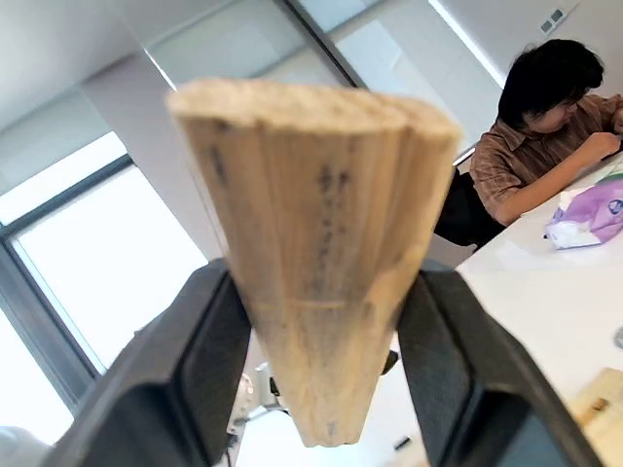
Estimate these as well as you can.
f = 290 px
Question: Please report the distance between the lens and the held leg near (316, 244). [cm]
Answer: 6.3 cm

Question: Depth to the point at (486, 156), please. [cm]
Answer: 103.8 cm

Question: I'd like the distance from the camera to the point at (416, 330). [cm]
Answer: 7.2 cm

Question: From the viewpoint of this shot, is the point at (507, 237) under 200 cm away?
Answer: Yep

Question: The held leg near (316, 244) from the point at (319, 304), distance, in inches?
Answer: 0.7 in

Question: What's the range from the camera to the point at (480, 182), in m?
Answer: 1.036 m

